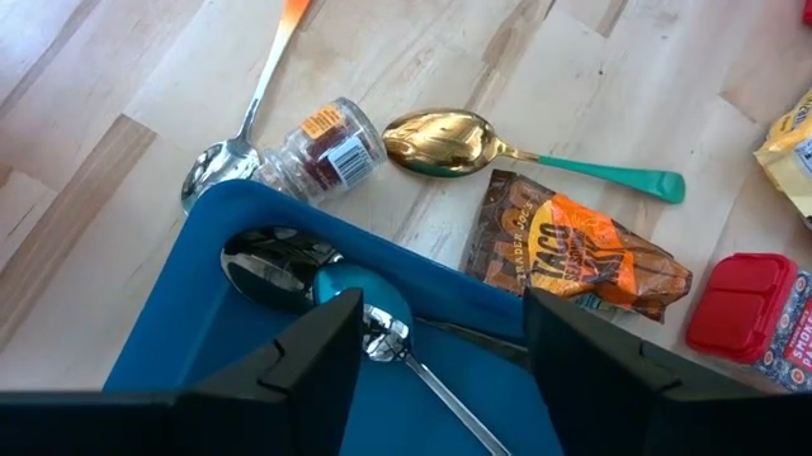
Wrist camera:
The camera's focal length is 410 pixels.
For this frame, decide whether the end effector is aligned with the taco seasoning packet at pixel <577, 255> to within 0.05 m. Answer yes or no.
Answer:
no
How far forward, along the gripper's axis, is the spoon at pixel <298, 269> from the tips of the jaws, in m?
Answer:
0.073 m
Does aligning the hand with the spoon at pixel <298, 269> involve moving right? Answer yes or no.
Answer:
no
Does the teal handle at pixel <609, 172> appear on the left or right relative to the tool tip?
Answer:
right
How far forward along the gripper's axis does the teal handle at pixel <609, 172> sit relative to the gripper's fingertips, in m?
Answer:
0.152 m
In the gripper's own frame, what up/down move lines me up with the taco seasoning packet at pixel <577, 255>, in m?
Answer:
down 0.036 m
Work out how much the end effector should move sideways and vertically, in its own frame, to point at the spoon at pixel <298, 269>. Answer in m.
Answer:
left 0.061 m, down 0.024 m
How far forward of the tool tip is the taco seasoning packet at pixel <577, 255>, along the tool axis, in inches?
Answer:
4.6 in
